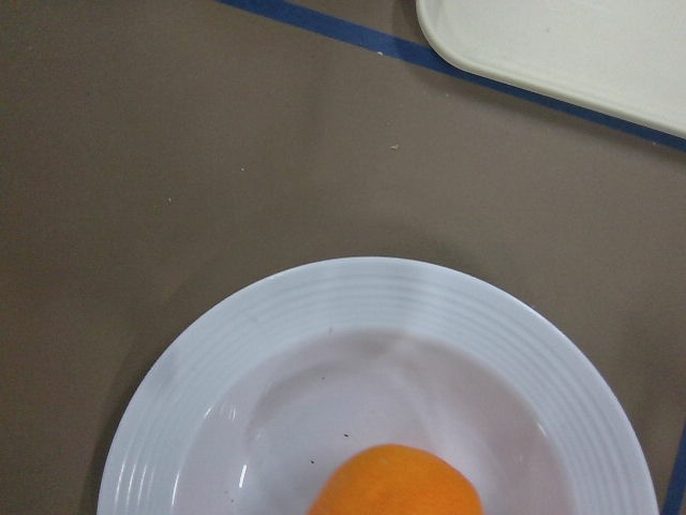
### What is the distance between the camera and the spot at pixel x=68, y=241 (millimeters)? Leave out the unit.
227

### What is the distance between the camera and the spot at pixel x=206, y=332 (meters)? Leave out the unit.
0.202

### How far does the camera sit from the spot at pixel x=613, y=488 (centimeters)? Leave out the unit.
22.1

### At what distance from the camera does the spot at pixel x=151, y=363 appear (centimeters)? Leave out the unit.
23.1

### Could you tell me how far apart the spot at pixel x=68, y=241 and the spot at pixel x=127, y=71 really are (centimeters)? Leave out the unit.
8.3

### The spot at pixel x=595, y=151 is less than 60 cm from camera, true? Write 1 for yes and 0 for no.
1

